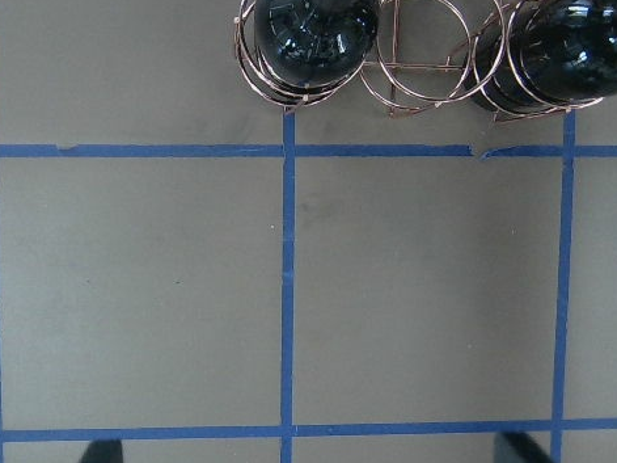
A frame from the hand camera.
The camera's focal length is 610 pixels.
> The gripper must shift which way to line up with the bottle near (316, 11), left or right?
right
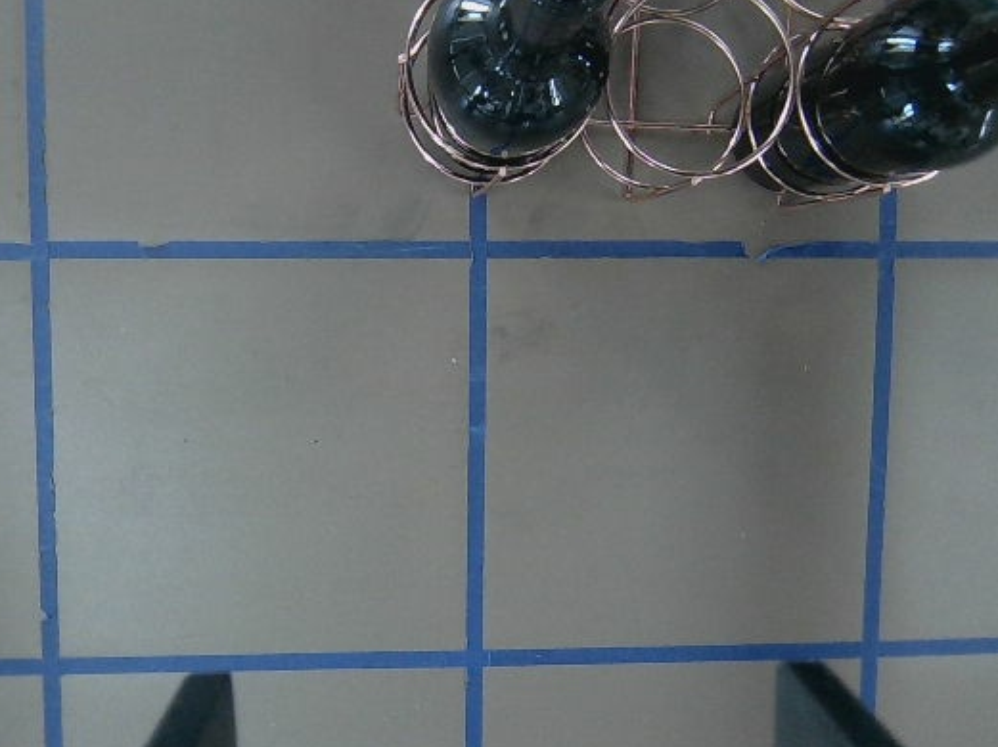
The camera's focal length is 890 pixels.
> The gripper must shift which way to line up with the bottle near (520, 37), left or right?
right
